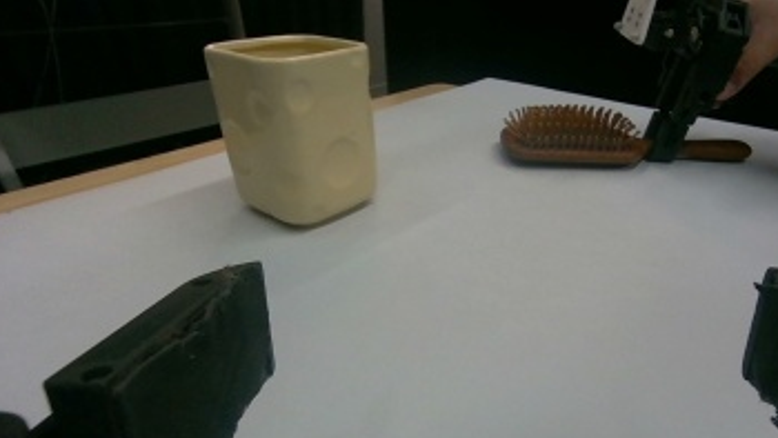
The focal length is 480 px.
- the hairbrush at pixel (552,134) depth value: 45 cm.
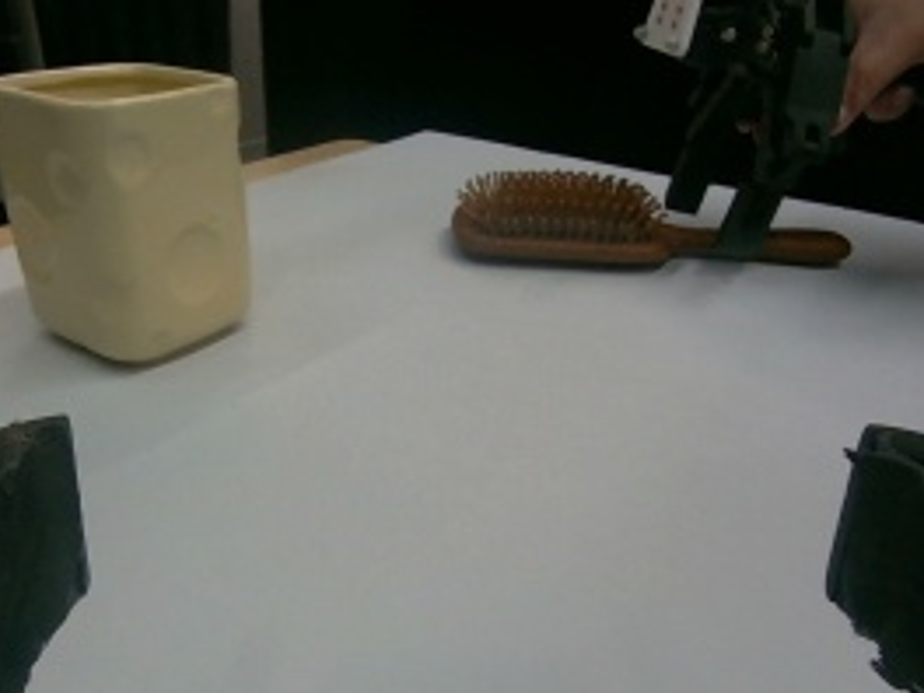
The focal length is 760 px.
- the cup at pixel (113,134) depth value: 28 cm.
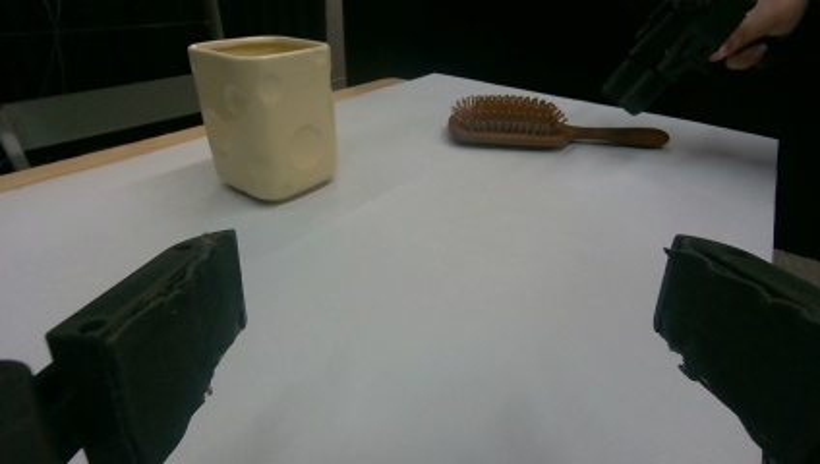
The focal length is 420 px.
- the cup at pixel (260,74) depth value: 28 cm.
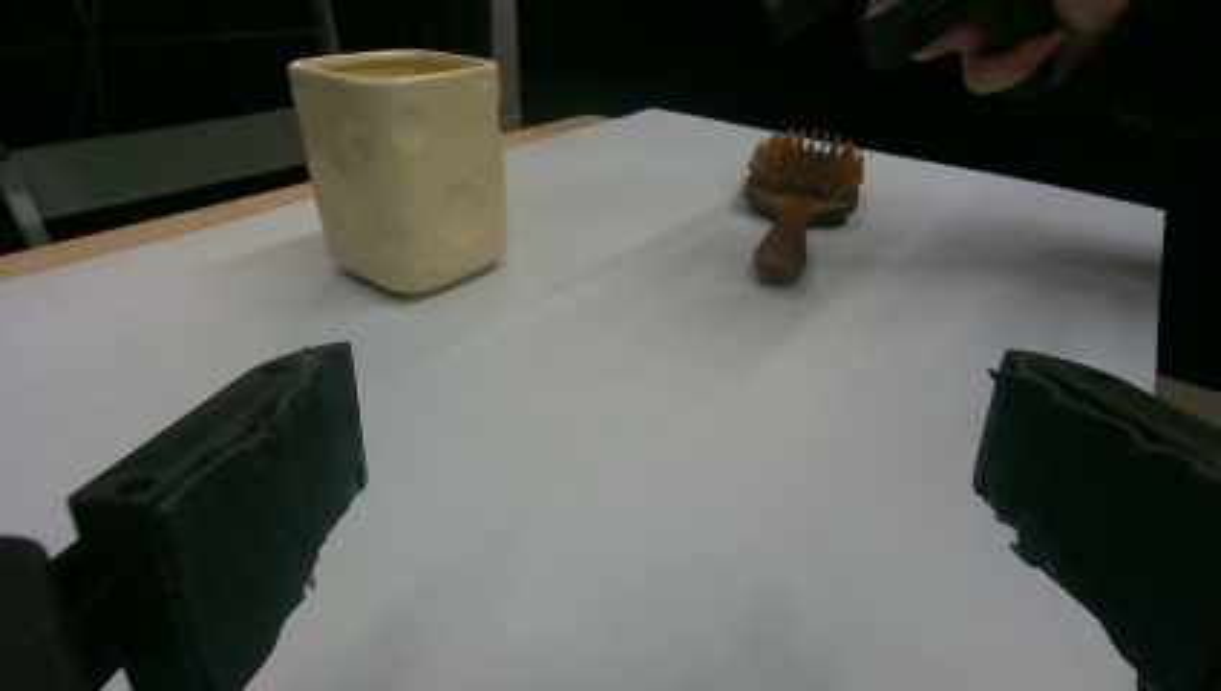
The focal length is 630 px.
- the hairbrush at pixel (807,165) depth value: 46 cm.
